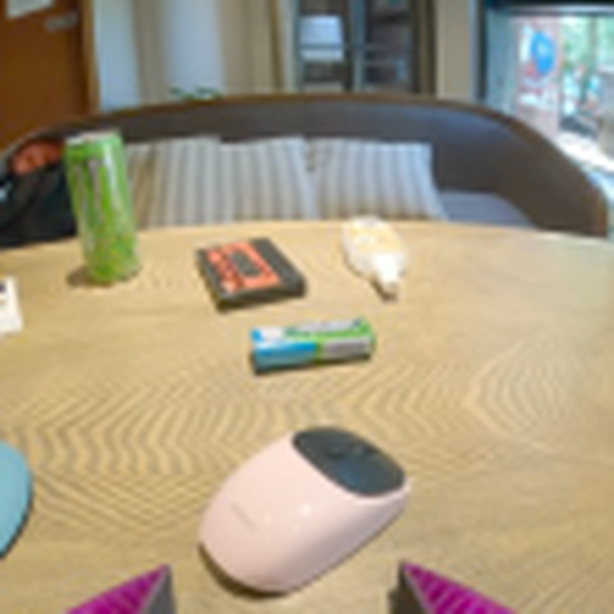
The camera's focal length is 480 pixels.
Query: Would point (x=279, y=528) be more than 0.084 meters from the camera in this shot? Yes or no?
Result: Yes
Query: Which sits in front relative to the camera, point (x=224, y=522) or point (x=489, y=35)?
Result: Point (x=224, y=522)
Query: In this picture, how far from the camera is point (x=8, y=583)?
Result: Approximately 0.175 meters
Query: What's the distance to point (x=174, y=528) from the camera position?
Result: Approximately 0.215 meters
